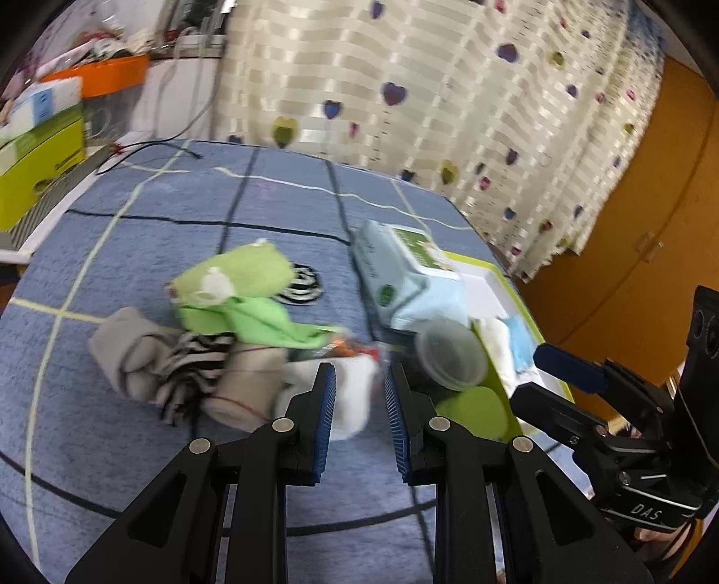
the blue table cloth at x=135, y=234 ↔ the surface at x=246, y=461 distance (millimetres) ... 316
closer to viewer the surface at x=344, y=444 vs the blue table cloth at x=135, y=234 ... surface at x=344, y=444
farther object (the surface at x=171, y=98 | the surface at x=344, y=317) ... surface at x=171, y=98
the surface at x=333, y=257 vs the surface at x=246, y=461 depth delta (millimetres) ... 273
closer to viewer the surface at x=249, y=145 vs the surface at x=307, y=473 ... surface at x=307, y=473
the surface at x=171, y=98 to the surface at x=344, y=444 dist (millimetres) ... 788
